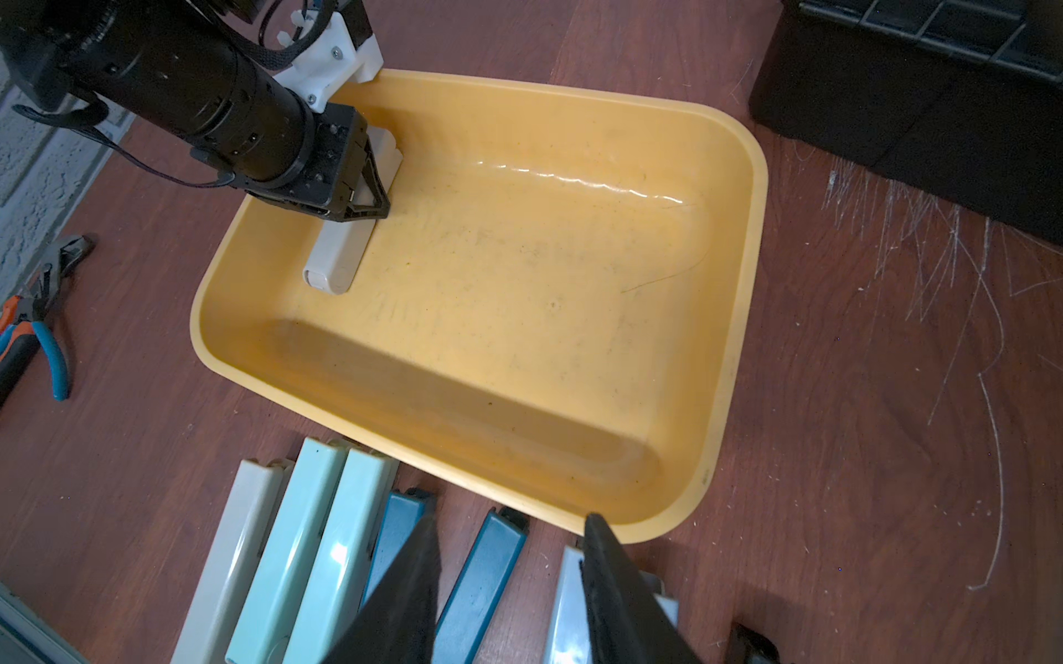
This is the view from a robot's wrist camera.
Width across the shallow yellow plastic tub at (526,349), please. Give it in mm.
249 mm

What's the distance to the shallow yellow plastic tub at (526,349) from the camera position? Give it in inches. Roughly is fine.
11 in

